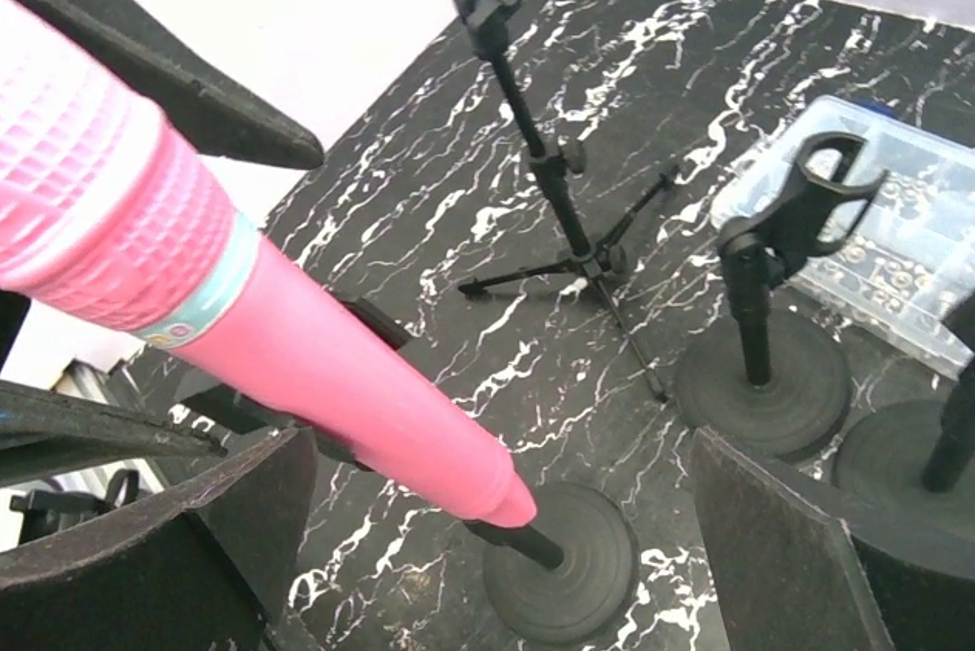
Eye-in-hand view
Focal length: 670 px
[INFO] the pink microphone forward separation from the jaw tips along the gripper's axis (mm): 12
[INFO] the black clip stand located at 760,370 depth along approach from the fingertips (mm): 184
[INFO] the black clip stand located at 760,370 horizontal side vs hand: right
